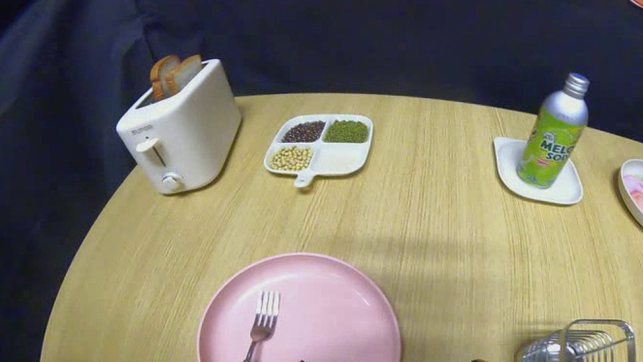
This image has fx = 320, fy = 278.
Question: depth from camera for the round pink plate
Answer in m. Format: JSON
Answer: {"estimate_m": 0.28}

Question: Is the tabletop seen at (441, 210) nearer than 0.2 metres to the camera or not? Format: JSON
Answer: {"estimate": false}

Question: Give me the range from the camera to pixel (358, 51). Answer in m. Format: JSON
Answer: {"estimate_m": 0.64}

